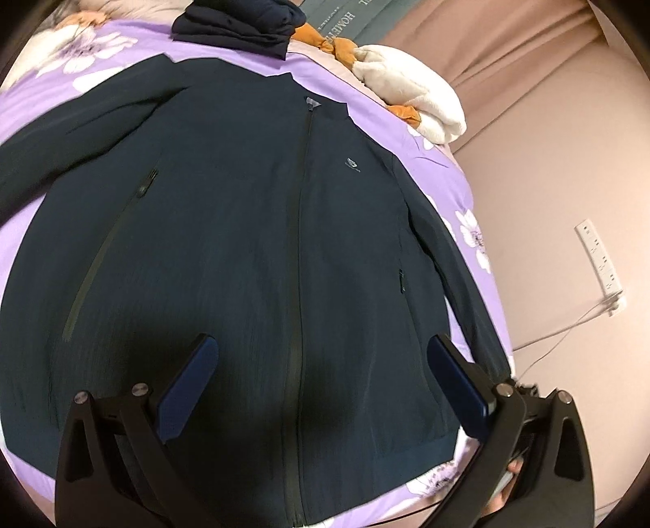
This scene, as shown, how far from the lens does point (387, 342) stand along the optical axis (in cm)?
24.3

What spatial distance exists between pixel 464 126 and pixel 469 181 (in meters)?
0.633

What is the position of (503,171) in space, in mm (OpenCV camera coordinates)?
(946, -505, 1004)

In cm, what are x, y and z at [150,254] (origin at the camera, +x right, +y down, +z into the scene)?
(-13.2, -0.9, 15.4)

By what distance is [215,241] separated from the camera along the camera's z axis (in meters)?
0.194

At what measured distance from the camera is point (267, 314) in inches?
7.52

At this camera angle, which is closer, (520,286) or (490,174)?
(520,286)

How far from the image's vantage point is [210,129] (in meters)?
0.246

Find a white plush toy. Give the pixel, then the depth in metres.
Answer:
[414, 93], 0.595 metres

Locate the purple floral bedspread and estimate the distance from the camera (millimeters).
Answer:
(459, 191), 731 millimeters

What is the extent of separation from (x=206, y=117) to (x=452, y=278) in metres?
0.425

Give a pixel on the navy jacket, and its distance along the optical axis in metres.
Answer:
(252, 228), 0.220 metres

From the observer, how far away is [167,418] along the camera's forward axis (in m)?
0.060

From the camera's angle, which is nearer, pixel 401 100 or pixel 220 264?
pixel 220 264

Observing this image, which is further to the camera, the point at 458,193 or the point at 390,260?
the point at 458,193

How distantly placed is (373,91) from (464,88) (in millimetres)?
801

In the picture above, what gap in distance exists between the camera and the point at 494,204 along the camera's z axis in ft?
3.391

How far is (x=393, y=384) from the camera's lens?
0.223m

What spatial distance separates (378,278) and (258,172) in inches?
7.15

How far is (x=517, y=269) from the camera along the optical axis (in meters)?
0.852

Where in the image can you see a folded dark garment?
(239, 24)
